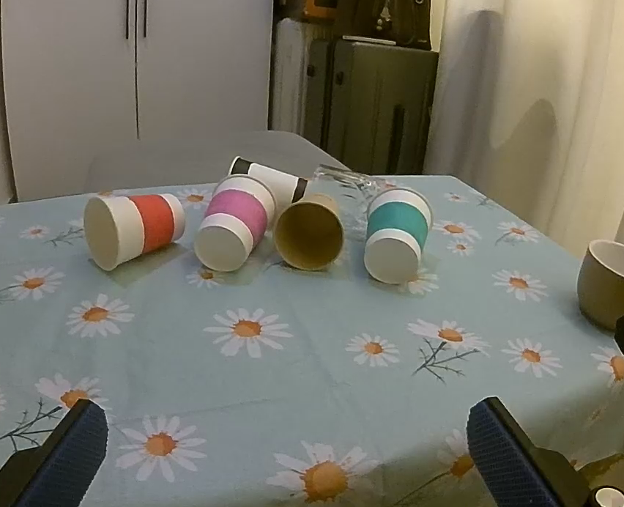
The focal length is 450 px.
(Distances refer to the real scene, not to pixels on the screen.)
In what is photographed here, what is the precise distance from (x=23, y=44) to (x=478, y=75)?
1486 mm

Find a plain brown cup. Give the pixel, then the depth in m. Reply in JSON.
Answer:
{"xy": [311, 233], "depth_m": 0.460}

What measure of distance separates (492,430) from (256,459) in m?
0.190

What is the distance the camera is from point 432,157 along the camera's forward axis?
1.357 m

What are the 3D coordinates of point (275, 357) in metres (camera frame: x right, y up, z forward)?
(-0.028, -0.079, 0.338)

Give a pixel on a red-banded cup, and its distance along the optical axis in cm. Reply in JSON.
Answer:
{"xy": [133, 229], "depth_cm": 41.0}

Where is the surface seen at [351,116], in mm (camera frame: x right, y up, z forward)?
(117, 403, 1287)

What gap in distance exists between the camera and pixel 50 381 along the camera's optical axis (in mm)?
282

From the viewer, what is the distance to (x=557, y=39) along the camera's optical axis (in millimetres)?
954

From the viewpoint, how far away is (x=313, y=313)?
39.3 centimetres

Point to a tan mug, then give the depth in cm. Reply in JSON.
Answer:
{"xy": [619, 281], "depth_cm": 36.7}

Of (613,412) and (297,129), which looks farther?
(297,129)

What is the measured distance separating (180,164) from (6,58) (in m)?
1.026

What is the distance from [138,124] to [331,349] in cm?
145.6

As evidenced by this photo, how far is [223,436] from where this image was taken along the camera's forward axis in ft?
0.865

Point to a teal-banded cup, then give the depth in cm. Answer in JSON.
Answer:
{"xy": [397, 237], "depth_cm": 42.2}

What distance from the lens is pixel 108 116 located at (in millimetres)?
1477

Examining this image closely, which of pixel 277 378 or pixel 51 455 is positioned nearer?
pixel 51 455

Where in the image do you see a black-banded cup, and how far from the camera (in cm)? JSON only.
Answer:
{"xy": [271, 174], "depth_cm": 53.1}

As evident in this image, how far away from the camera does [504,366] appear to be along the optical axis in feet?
1.130

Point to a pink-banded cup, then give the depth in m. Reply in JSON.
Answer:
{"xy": [234, 222], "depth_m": 0.421}

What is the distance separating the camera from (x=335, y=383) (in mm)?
316
